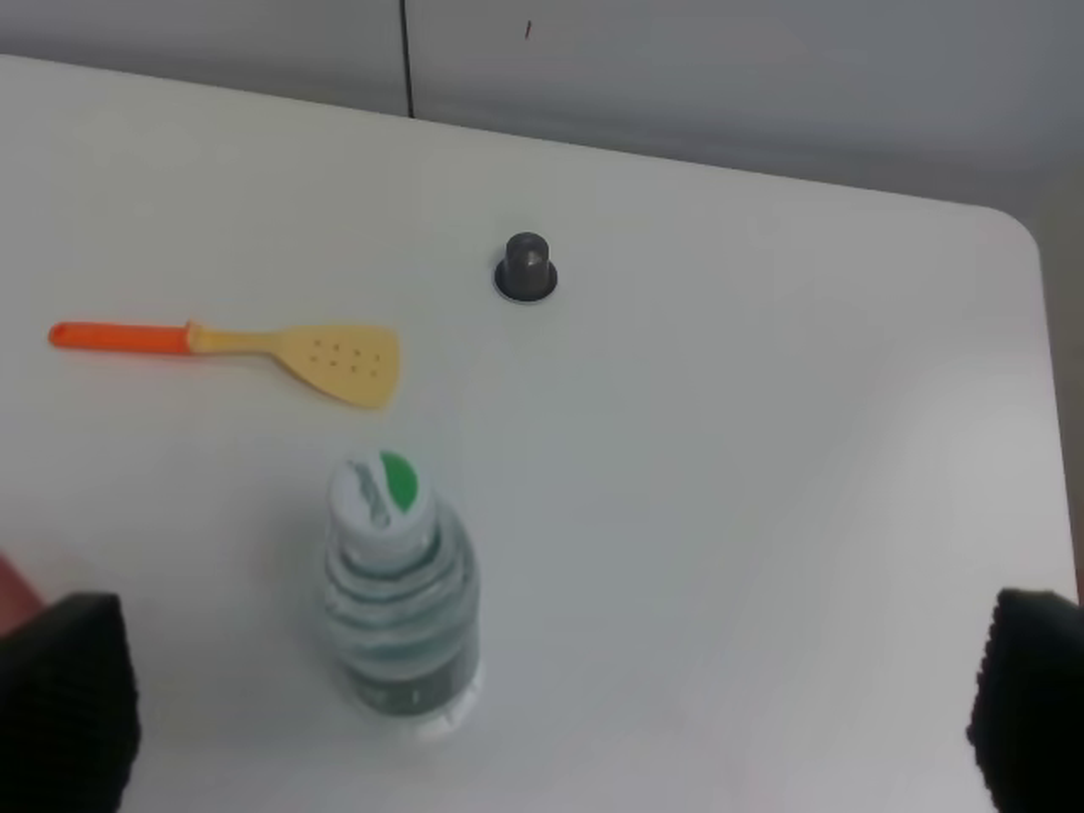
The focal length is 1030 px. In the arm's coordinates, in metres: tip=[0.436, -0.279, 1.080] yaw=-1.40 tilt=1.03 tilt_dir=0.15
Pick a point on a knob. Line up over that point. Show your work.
Knob: pixel (527, 268)
Spot straight below the gripper: below the image
Offset right in the image ≈ 0.015 m
Offset up in the image ≈ 0.338 m
Image right, in the arm's axes = (cos(yaw), sin(yaw)) = (cos(-1.40), sin(-1.40)) = (0.170, -0.985)
Image up, in the arm's axes = (-sin(yaw), cos(yaw)) = (0.985, 0.170)
Move = offset right × image right + offset up × image up = 0.015 × (0.170, -0.985) + 0.338 × (0.985, 0.170) = (0.335, 0.043) m
Goal = tip + move = (0.436, -0.279) + (0.335, 0.043) = (0.771, -0.236) m
Length of the move = √(0.335² + 0.043²) = 0.338 m
Lined up before moving (within 0.02 m)? 0.338 ≥ 0.02, so no
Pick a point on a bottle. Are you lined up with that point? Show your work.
Bottle: pixel (402, 595)
Spot straight below the gripper: below the image
Offset right in the image ≈ -0.033 m
Offset up in the image ≈ 0.103 m
Image right, in the arm's axes = (cos(yaw), sin(yaw)) = (cos(-1.40), sin(-1.40)) = (0.170, -0.985)
Image up, in the arm's axes = (-sin(yaw), cos(yaw)) = (0.985, 0.170)
Move = offset right × image right + offset up × image up = -0.033 × (0.170, -0.985) + 0.103 × (0.985, 0.170) = (0.096, 0.050) m
Goal = tip + move = (0.436, -0.279) + (0.096, 0.050) = (0.532, -0.229) m
Length of the move = √(0.096² + 0.050²) = 0.108 m
Lined up (within 0.02 m)? 0.108 ≥ 0.02, so no
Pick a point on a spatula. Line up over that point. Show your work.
Spatula: pixel (237, 349)
Spot straight below the gripper: below the image
Offset right in the image ≈ -0.132 m
Offset up in the image ≈ 0.291 m
Image right, in the arm's axes = (cos(yaw), sin(yaw)) = (cos(-1.40), sin(-1.40)) = (0.170, -0.985)
Image up, in the arm's axes = (-sin(yaw), cos(yaw)) = (0.985, 0.170)
Move = offset right × image right + offset up × image up = -0.132 × (0.170, -0.985) + 0.291 × (0.985, 0.170) = (0.264, 0.179) m
Goal = tip + move = (0.436, -0.279) + (0.264, 0.179) = (0.700, -0.100) m
Length of the move = √(0.264² + 0.179²) = 0.319 m
Lined up before moving (within 0.02 m)? 0.319 ≥ 0.02, so no
